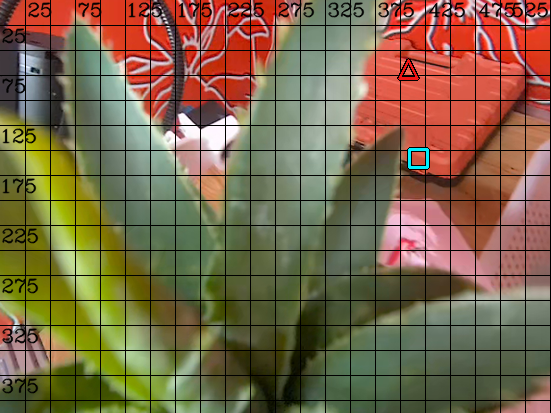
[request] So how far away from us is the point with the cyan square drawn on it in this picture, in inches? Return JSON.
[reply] {"result_in": 22.4}
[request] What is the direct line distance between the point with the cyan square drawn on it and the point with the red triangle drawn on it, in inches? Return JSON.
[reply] {"result_in": 6.5}
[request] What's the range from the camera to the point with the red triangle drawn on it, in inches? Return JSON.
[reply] {"result_in": 25.9}
